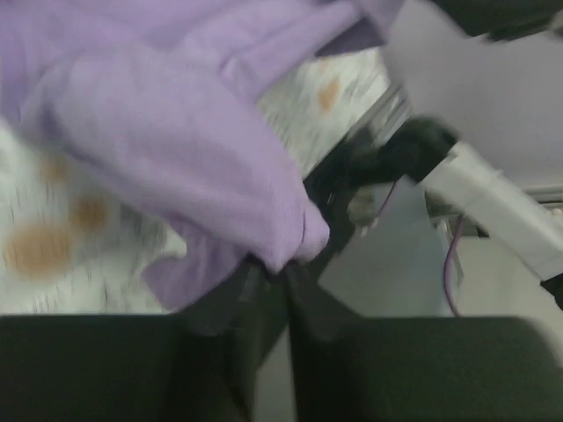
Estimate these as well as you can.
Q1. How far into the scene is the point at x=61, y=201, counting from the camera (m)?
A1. 0.233

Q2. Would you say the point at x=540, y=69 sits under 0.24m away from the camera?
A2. nope

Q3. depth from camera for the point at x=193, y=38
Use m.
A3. 0.281

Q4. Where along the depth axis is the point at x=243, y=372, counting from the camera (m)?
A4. 0.077

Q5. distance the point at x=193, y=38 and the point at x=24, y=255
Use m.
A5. 0.204

